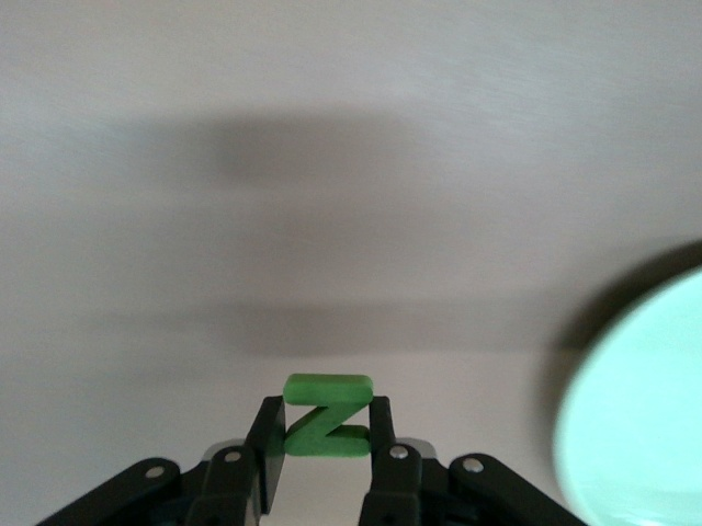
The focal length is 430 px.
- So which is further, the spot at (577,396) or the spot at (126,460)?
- It's the spot at (126,460).
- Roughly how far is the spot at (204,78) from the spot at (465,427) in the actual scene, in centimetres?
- Estimated: 23.0 cm.
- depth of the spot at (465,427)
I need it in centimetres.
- Estimated at 24.5 cm.
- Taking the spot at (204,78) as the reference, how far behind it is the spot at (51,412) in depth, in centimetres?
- About 6.5 cm further away.
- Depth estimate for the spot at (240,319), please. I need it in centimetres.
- That's 23.0 cm.
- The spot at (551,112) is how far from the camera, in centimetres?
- Maybe 19.0 cm.
